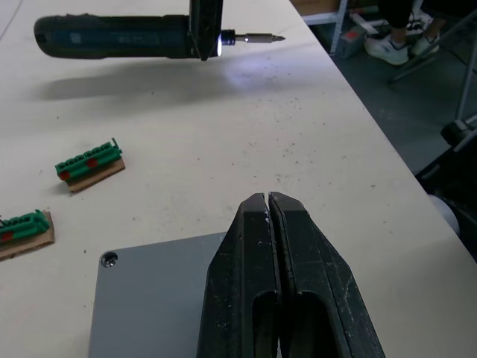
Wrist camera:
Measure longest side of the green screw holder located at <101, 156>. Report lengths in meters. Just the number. 0.048
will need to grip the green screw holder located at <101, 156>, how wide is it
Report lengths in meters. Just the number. 0.015
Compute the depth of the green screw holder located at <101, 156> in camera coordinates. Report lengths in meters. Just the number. 0.226
